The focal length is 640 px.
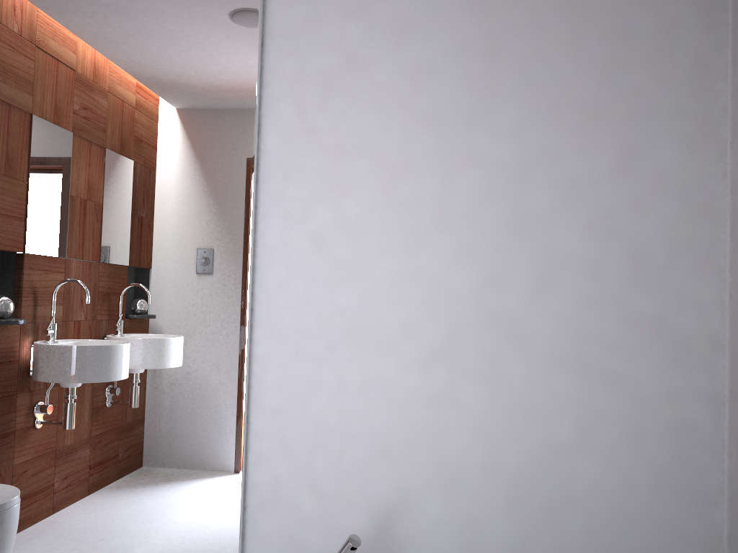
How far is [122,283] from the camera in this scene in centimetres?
151

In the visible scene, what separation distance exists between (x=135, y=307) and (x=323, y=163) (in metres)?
0.56

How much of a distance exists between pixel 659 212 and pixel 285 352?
2.92 ft

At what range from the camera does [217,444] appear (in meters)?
1.47

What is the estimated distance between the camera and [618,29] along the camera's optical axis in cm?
142

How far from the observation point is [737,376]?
1.32 meters

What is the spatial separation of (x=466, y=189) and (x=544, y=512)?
0.73 meters

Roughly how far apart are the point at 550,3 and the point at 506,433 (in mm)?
971

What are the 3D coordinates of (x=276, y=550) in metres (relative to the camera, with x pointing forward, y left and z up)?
(1.46, 0.21, -0.63)

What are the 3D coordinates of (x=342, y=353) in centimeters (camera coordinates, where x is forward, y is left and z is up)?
(147, 6, -18)

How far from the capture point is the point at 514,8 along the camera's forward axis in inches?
57.2

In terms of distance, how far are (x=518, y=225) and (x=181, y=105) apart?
0.84 metres

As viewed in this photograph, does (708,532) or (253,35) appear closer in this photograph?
(708,532)

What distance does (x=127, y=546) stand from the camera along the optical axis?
1.48 metres

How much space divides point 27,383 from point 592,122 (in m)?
1.45

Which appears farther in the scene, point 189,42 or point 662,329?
point 189,42

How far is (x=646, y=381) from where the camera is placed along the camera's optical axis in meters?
1.38

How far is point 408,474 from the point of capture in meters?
1.44

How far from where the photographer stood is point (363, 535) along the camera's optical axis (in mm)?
1441

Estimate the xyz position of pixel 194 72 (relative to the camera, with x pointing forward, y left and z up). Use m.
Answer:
(1.52, 0.41, 0.48)
